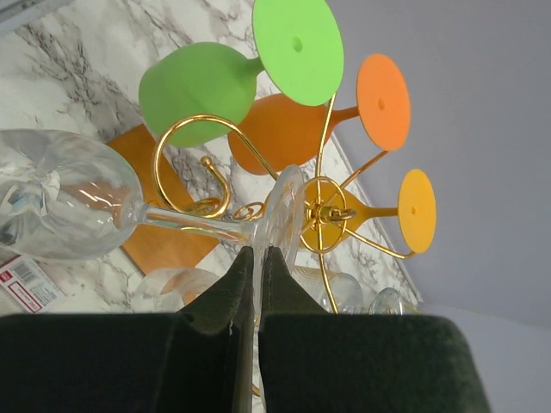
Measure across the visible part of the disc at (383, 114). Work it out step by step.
Physical span ~ 7.3 cm
Opposite edges: (383, 55), (383, 149)
Span in pixels = 149 - 55 = 94 px
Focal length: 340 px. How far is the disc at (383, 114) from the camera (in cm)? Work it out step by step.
Distance = focal length * physical span / span in pixels = 340 * 7.3 / 94 = 26.4 cm
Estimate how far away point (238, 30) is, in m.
0.583
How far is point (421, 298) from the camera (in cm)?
111.3
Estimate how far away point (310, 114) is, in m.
0.304
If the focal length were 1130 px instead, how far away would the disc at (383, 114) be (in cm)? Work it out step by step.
Distance = focal length * physical span / span in pixels = 1130 * 7.3 / 94 = 87.8 cm
